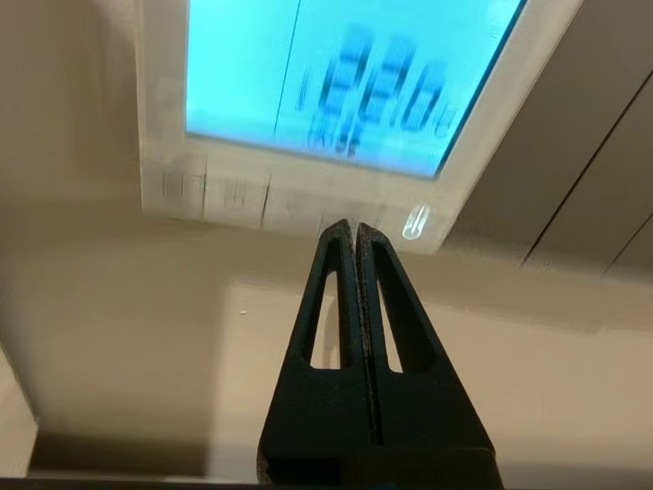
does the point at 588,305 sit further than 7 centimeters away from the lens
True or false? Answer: true
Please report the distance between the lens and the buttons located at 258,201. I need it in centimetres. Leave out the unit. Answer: 11.7
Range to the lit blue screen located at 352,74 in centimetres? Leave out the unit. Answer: 9.7
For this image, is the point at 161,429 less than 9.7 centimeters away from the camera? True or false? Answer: false
